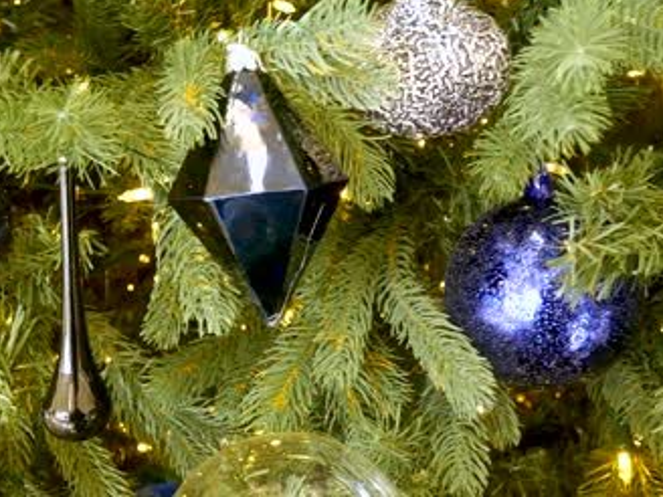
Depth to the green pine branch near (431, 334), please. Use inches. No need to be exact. 34in
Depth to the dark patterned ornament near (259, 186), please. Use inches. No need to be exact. 30in
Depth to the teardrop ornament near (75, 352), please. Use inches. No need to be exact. 33in
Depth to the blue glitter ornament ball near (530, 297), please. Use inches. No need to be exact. 32in
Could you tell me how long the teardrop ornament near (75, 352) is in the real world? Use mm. 143mm
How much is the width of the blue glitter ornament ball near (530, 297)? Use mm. 93mm
